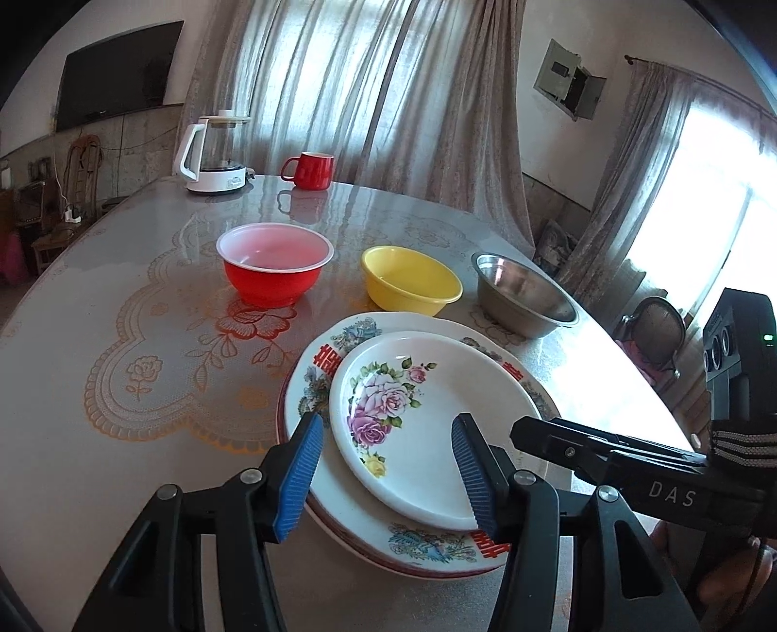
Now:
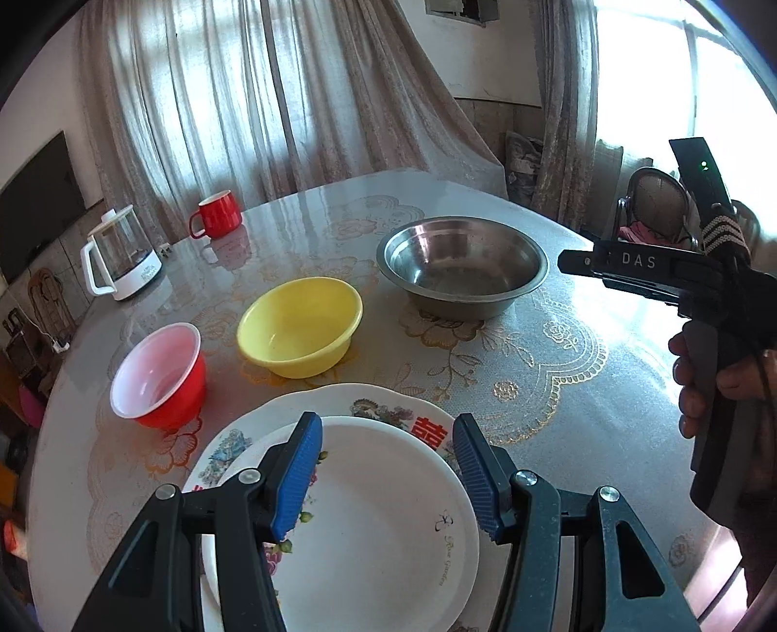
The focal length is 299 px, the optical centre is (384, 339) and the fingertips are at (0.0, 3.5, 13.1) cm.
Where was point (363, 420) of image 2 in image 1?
[473, 349]
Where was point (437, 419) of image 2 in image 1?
[517, 366]
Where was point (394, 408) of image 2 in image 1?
[490, 351]
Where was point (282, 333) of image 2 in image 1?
[389, 278]
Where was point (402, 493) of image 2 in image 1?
[487, 409]
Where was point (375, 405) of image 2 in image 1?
[478, 344]
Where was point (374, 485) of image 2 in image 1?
[469, 397]
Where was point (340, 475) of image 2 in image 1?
[447, 382]
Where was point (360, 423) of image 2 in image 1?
[470, 350]
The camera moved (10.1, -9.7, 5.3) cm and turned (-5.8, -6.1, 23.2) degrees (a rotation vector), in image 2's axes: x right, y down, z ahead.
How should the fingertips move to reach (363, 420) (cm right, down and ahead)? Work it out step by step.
In image 1: (473, 349)
Lens distortion: small
Without the rotation = (473, 349) rotated by (5.8, 6.1, -23.2) degrees = (499, 275)
Parallax in y = 275 - 420 = -145 px
Pixels from centre = 275 - 339 = -64 px
Depth = (focal length × move down - pixels from centre × move ahead) / parallax = (299 × (-9.7) - (-64) × 5.3) / (-145) = (-2900.3 - (-339.2)) / (-145) = -2561.1 / (-145) = 17.7 cm
Right of the camera = (x - centre x) × depth / focal length = (363 - 384) × 17.7 / 299 = -1.2 cm
Down from the camera = (y - centre y) × depth / focal length = (420 - 339) × 17.7 / 299 = 4.8 cm
From the fingertips = (right, down, depth) - fingertips = (-1.2, 4.8, 17.7) - (0.0, 3.5, 13.1) = (-1.2, 1.3, 4.6) cm
Would closing now pinch that exact spot? no
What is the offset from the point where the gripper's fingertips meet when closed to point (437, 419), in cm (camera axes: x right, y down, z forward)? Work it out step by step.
In image 1: (517, 366)
Lens distortion: small
Without the rotation = (517, 366) rotated by (5.8, 6.1, -23.2) degrees = (551, 273)
Parallax in y = 273 - 419 = -146 px
Pixels from centre = 273 - 339 = -66 px
Depth = (focal length × move down - pixels from centre × move ahead) / parallax = (299 × (-9.7) - (-66) × 5.3) / (-146) = (-2900.3 - (-349.8)) / (-146) = -2550.5 / (-146) = 17.5 cm
Right of the camera ≈ 3.2 cm
Down from the camera ≈ 4.9 cm
From the fingertips = (right, down, depth) - fingertips = (3.2, 4.9, 17.5) - (0.0, 3.5, 13.1) = (3.2, 1.4, 4.4) cm
Would closing now pinch that exact spot? no
